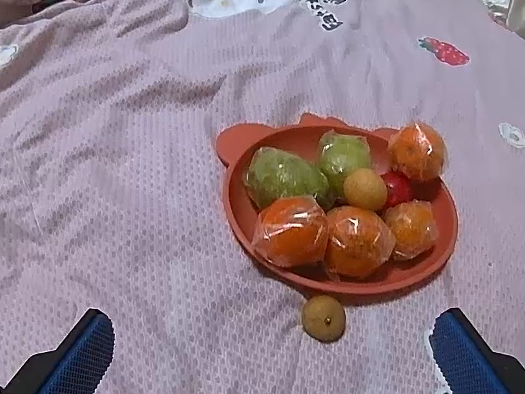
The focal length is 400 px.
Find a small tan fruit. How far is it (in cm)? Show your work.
Location: (365, 189)
Opposite edges: (344, 184), (387, 193)
Size in pixels = √((387 - 344)² + (193 - 184)²) = 44 px
Actual size ≈ 2.6 cm
Distance = focal length · actual size / size in pixels = 400 · 2.6 / 44 = 23.6 cm
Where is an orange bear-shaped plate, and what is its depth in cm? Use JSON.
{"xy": [238, 214], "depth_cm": 23.2}
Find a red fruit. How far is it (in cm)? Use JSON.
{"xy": [397, 187], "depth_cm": 25.5}
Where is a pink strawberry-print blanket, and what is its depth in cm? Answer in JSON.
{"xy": [77, 155], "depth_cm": 23.8}
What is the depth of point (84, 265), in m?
0.201
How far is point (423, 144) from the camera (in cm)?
24.7
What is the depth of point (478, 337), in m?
0.091
